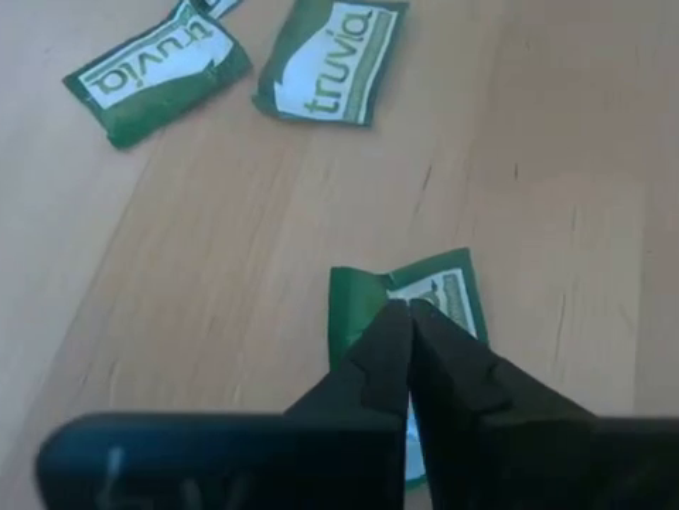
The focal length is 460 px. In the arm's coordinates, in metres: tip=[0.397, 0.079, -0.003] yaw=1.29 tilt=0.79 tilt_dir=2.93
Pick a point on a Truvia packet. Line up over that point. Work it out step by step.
Truvia packet: at (321, 77)
Where the gripper would land: (405, 336)
Gap right in the picture ≈ -0.022 m
Gap up in the picture ≈ 0.078 m
Picture right, in the arm's axes = (cos(yaw), sin(yaw)) = (cos(1.29), sin(1.29)) = (0.277, 0.961)
Picture up, in the arm's axes = (-sin(yaw), cos(yaw)) = (-0.961, 0.277)
Move = gap right × picture right + gap up × picture up = -0.022 × (0.277, 0.961) + 0.078 × (-0.961, 0.277) = (-0.081, 0.000) m
Goal = tip + move = (0.397, 0.079) + (-0.081, 0.000) = (0.316, 0.079) m
Distance to move = √((-0.081)² + 0.000²) = 0.081 m
Lined up before moving (within 0.02 m)? 0.081 ≥ 0.02, so no
